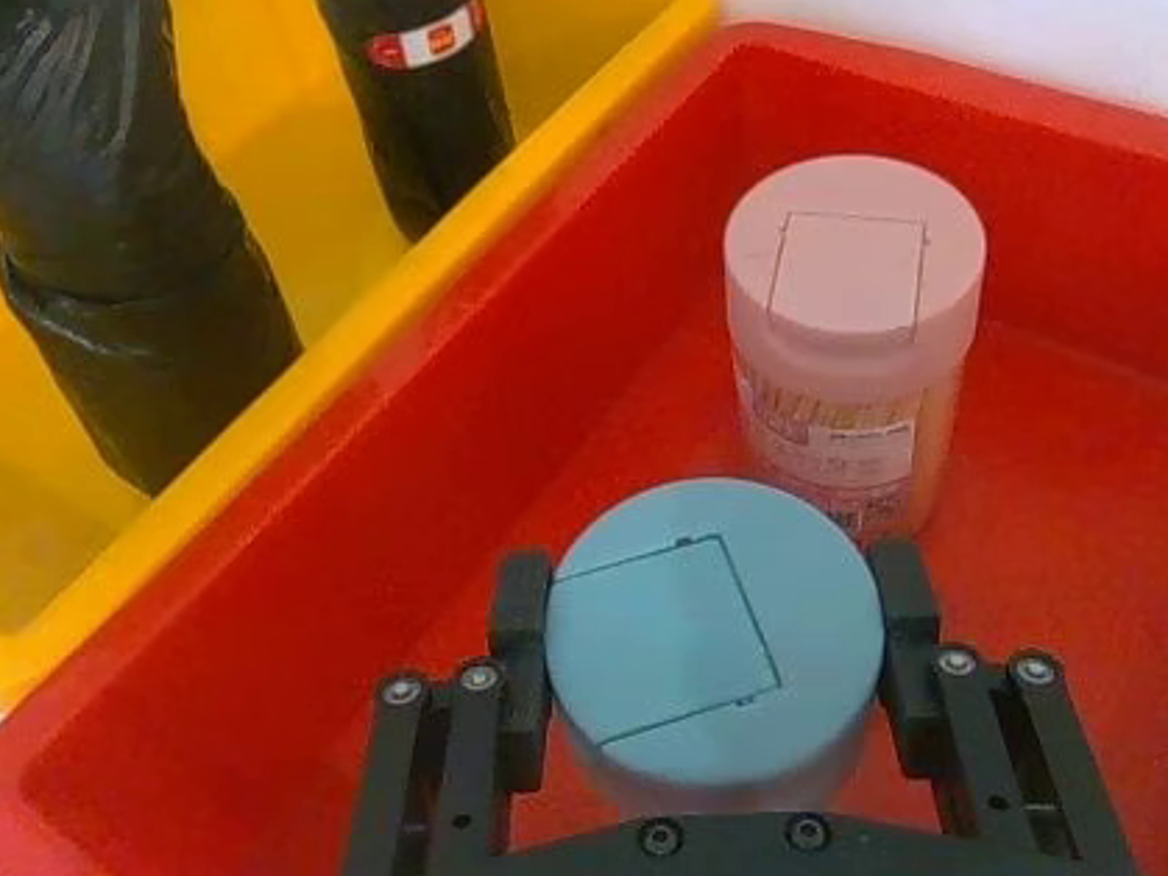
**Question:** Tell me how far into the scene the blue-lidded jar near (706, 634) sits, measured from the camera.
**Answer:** Looks like 5.8 inches.

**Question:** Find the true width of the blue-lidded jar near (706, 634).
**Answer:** I'd put it at 1.8 inches.

